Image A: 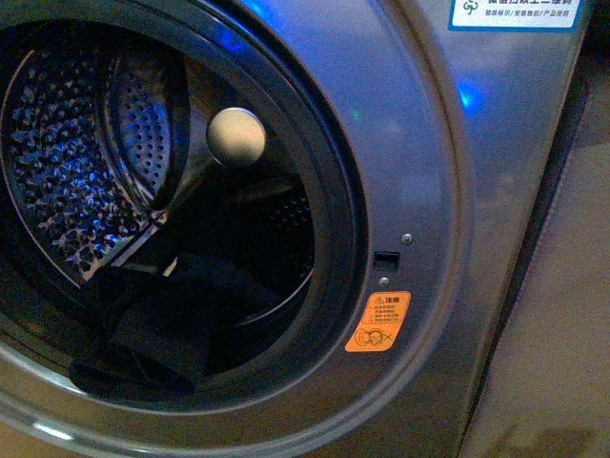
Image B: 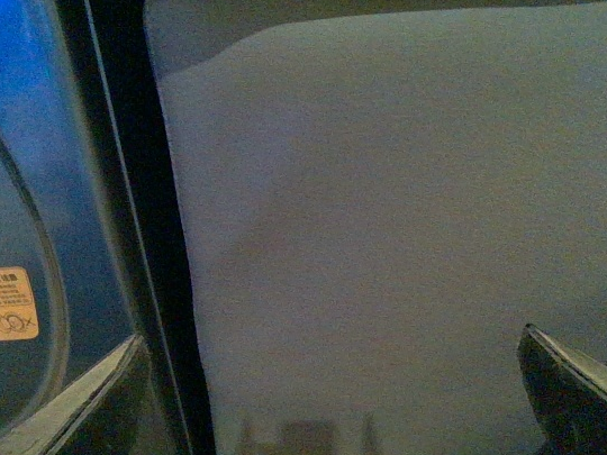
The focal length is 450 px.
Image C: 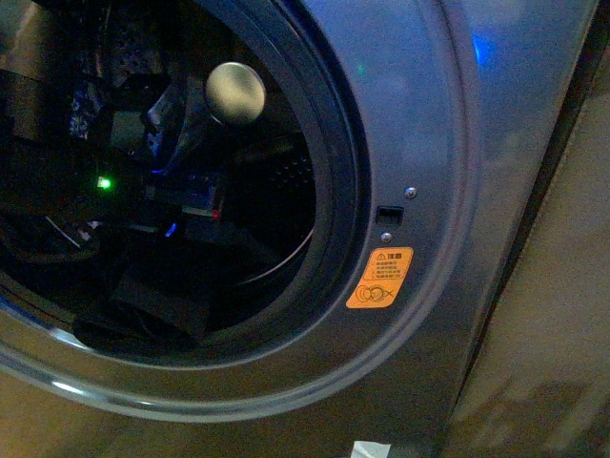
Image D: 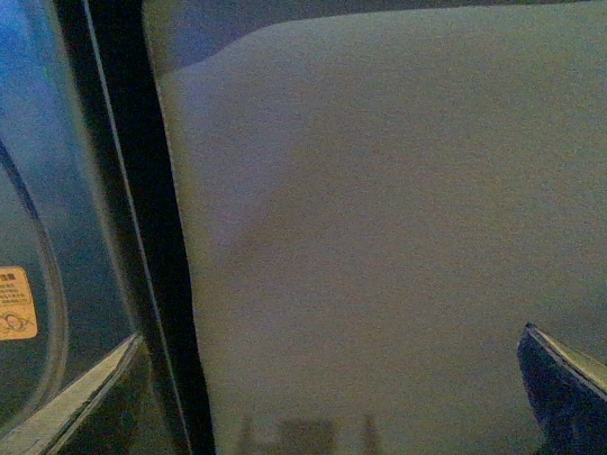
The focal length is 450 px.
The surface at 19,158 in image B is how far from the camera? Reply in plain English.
The distance between the lens and the surface at 19,158 in image B is 0.203 m.
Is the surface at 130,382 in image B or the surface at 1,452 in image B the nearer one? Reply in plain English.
Of the surface at 130,382 in image B and the surface at 1,452 in image B, the shallower in depth is the surface at 1,452 in image B.
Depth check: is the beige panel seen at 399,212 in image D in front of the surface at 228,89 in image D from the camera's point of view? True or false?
False
